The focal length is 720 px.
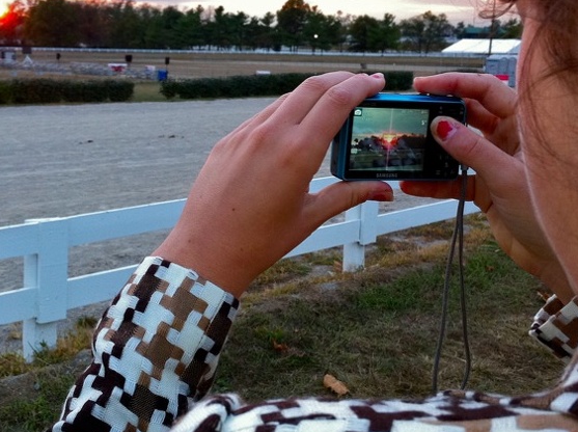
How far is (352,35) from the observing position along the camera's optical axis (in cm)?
6769

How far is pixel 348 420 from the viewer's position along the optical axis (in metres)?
0.60

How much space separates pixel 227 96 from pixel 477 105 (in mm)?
37199

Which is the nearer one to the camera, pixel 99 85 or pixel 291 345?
pixel 291 345

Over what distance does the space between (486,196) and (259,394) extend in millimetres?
2753

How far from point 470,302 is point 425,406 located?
527cm

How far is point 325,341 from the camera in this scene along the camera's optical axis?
487 centimetres

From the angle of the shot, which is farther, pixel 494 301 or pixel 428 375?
pixel 494 301

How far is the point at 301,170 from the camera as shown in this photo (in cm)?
103

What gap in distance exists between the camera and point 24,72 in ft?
190

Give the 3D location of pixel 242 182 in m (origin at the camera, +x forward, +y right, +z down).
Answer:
(1.01, -0.07, -0.05)

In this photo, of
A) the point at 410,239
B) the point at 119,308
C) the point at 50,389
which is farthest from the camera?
the point at 410,239

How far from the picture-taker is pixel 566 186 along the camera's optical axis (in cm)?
71

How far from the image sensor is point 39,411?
12.3ft

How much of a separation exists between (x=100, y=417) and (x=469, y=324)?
15.5 ft

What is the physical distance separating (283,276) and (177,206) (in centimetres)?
177

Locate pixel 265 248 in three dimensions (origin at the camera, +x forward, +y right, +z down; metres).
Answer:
(1.02, -0.03, 0.05)

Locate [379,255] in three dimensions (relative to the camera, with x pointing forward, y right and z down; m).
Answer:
(7.37, 0.92, 0.41)

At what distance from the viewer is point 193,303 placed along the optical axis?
927 mm

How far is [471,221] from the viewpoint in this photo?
29.3ft

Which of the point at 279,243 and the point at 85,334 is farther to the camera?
the point at 85,334

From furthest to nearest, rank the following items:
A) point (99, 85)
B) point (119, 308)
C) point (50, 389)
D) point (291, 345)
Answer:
point (99, 85) → point (291, 345) → point (50, 389) → point (119, 308)

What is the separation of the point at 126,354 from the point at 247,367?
3616 millimetres
